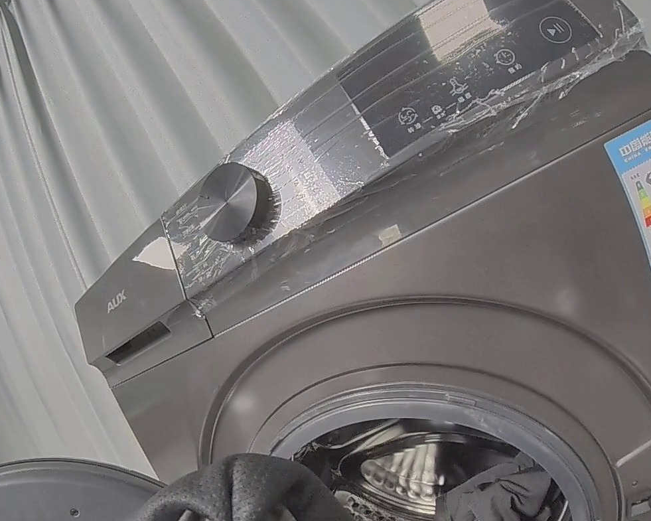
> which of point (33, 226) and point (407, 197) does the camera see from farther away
point (33, 226)
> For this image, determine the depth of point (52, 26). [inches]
39.8
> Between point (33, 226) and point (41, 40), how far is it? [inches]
33.5
